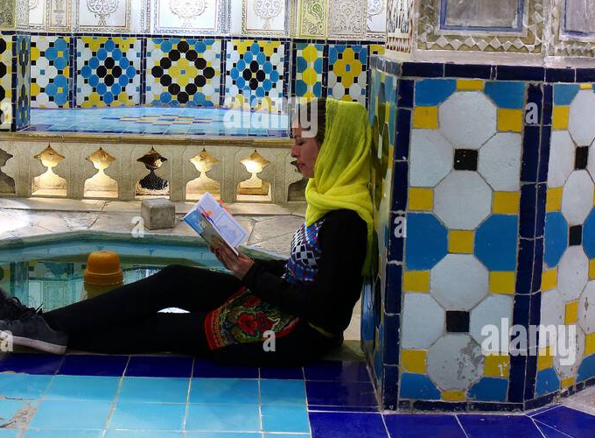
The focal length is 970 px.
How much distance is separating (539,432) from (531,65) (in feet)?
3.72

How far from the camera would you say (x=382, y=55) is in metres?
3.46

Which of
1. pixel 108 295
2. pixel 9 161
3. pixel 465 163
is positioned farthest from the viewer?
pixel 9 161

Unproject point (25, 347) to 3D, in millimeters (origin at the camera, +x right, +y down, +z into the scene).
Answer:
(-998, 469, 3571)

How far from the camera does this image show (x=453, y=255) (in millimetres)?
3092

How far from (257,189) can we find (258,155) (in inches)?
21.0

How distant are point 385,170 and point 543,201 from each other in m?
0.51

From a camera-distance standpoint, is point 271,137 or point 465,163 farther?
point 271,137

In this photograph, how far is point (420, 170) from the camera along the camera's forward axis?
3044 mm

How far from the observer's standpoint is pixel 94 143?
31.1 ft

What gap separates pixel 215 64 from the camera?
13.6 m

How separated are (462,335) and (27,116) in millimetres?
7832

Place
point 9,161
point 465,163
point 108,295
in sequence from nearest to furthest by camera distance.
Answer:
1. point 465,163
2. point 108,295
3. point 9,161

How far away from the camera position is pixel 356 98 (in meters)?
10.3

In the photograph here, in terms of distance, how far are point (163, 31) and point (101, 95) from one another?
1.30 metres

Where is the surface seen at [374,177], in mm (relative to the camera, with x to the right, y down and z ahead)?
(276, -149, 3466)

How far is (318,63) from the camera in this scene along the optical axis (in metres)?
10.2

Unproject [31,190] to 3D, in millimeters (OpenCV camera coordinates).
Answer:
(-2638, -282, 9526)

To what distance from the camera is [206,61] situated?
533 inches

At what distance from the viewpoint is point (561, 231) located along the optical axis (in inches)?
124

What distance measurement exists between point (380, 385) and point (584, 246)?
0.82m

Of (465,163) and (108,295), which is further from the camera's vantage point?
(108,295)

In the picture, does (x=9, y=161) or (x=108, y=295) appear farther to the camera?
(x=9, y=161)
